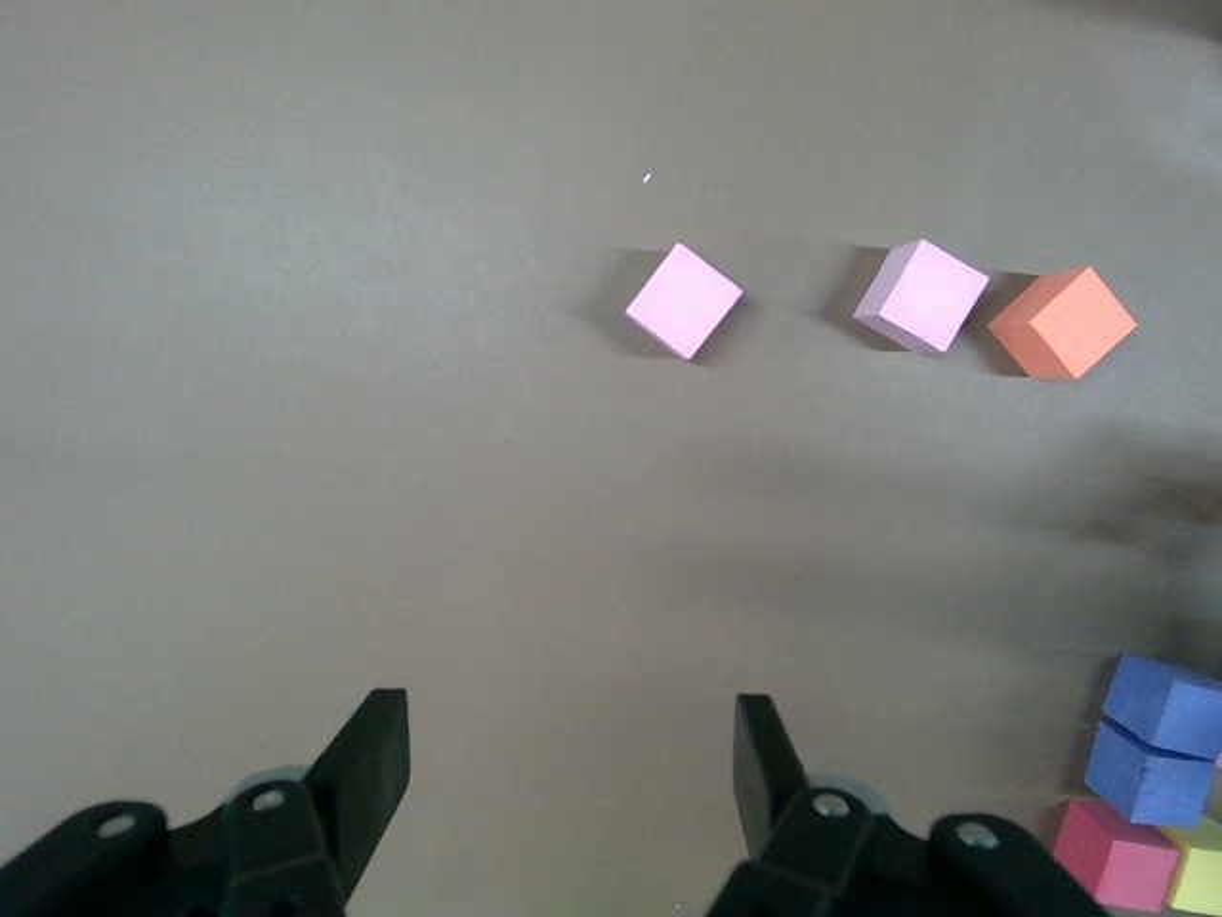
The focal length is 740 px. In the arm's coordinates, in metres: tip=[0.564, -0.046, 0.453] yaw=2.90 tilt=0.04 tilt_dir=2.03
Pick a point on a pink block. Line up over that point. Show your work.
Pink block: at (684, 300)
Spot straight below the gripper: (590, 475)
Error right in the picture: about 0.072 m
Error up in the picture: about 0.136 m
Picture right, in the arm's axes = (cos(yaw), sin(yaw)) = (cos(2.90), sin(2.90)) = (-0.971, 0.239)
Picture up, in the arm's axes = (-sin(yaw), cos(yaw)) = (-0.239, -0.971)
Move = error right * picture right + error up * picture up = 0.072 * (-0.971, 0.239) + 0.136 * (-0.239, -0.971) = (-0.102, -0.115) m
Target = tip + move = (0.564, -0.046) + (-0.102, -0.115) = (0.462, -0.161) m
Distance to move = sqrt((-0.102)^2 + (-0.115)^2) = 0.154 m
Lined up to begin with (within 0.02 m)? 0.154 >= 0.02, so no
